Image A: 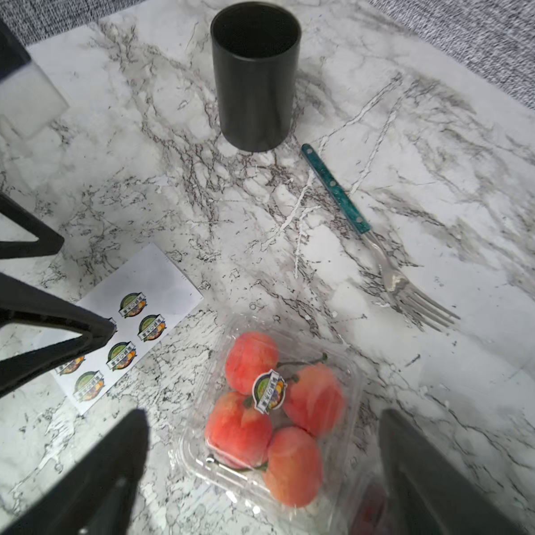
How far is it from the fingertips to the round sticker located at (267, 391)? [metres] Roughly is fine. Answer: ~0.10 m
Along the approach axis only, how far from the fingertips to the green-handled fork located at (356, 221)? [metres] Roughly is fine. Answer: ~0.21 m
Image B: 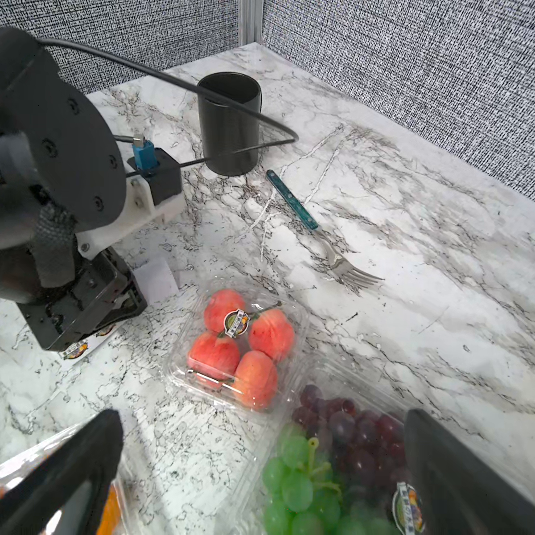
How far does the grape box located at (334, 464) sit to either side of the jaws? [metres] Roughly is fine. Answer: 0.04 m right
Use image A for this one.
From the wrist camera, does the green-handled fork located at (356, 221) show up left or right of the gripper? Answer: right
